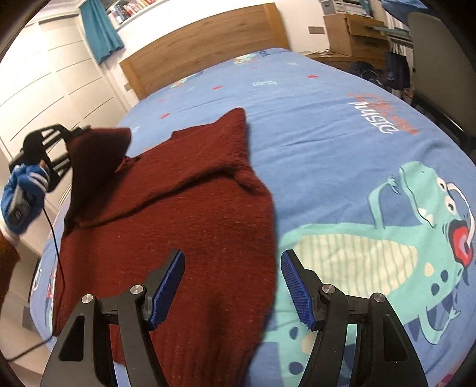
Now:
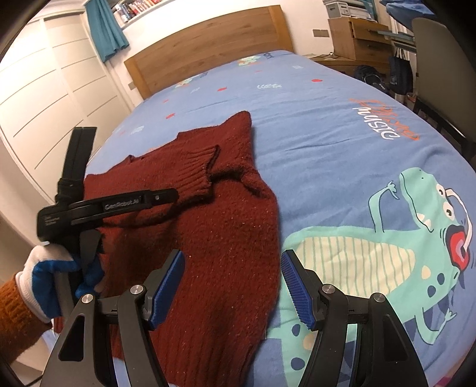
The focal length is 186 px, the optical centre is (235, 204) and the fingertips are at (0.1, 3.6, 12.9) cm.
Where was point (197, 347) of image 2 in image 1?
[192, 351]
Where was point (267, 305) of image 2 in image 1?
[262, 307]
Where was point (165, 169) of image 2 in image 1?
[158, 169]
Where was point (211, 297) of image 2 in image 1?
[205, 299]
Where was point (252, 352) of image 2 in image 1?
[247, 357]
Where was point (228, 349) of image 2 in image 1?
[223, 353]
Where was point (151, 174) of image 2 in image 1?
[144, 174]
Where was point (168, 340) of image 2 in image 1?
[163, 342]
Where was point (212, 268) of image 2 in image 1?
[206, 269]
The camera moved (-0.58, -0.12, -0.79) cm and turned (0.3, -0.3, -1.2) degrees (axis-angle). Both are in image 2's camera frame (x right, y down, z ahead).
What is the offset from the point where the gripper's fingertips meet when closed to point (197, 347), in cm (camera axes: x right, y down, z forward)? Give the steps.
Same point in image 1: (192, 351)
Lens distortion: too large to triangulate
Depth: about 13.1 cm
Right of the camera: about -3.5 cm
Down from the camera: about 13.3 cm
Offset = (right, down, depth) - fingertips = (-3.5, 13.3, 13.1) - (0.1, 3.6, 12.9) = (-3.6, 9.7, 0.2) cm
Between the fingers? no
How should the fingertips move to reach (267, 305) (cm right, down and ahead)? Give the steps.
Same point in image 1: (262, 307)
Lens distortion: too large to triangulate
Depth: about 14.1 cm
Right of the camera: about 2.7 cm
Down from the camera: about 8.7 cm
Offset = (right, down, depth) - fingertips = (2.7, 8.7, 14.1) - (0.1, 3.6, 12.9) = (2.6, 5.1, 1.2) cm
Between the fingers? no
